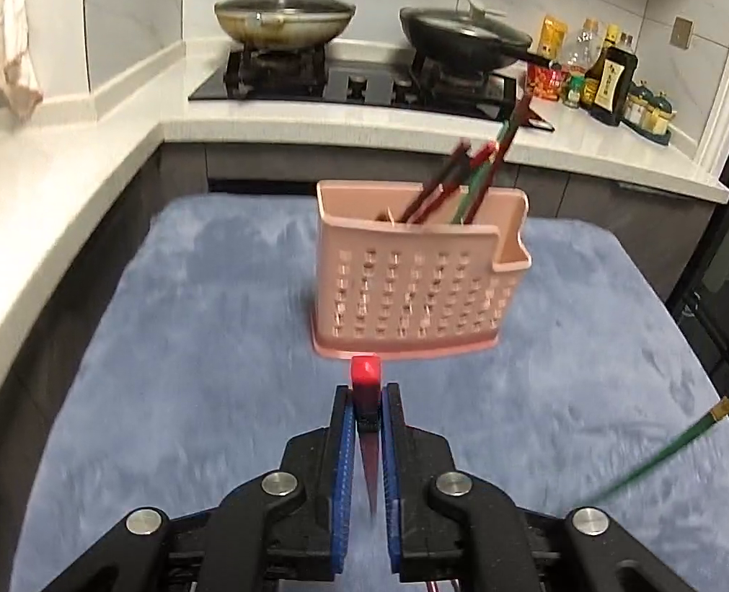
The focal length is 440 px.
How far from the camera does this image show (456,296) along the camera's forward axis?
374 mm

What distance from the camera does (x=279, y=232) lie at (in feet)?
1.770

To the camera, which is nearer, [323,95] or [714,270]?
[323,95]

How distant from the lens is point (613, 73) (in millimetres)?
933

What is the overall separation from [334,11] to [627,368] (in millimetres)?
853

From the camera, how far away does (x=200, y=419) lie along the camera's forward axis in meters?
0.339

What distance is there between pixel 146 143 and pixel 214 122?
128mm

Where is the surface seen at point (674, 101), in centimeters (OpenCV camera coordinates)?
(93.4, -57.7, 99.7)

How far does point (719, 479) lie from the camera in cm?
31.5

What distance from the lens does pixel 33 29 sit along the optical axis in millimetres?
514

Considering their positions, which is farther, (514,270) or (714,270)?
(714,270)

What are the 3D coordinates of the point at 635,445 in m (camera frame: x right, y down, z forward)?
(0.260, 0.146, 0.352)

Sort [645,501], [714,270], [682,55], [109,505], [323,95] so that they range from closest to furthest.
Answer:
[109,505] < [645,501] < [323,95] < [682,55] < [714,270]

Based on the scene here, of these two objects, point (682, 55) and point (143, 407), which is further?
point (682, 55)

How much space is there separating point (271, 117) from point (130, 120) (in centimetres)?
26.1

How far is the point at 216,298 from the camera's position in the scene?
1.458ft

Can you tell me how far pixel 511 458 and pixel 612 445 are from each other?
0.360 ft

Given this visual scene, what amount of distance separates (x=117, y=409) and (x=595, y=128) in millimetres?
1143

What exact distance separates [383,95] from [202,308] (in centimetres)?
63.8

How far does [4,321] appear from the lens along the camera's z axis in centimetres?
30.2

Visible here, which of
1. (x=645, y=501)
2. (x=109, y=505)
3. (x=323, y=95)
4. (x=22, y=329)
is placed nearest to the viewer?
(x=109, y=505)

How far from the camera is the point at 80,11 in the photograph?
0.519 m

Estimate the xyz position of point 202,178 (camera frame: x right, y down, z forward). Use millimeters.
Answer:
(-301, -217, 766)
